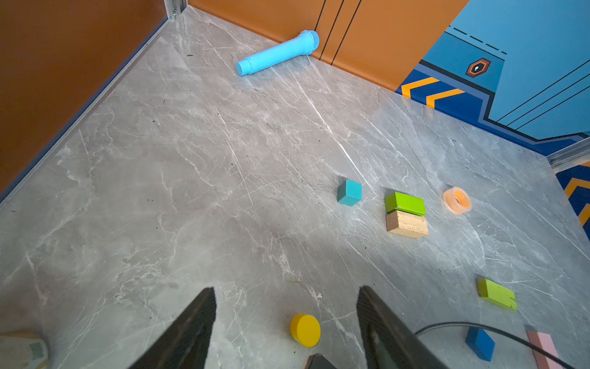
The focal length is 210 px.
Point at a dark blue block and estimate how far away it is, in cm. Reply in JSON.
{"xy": [479, 343], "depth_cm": 31.1}
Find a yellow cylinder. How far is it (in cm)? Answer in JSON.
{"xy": [305, 330], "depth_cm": 24.4}
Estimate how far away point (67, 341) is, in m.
0.211
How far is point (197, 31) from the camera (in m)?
0.461
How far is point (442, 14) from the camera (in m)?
0.447
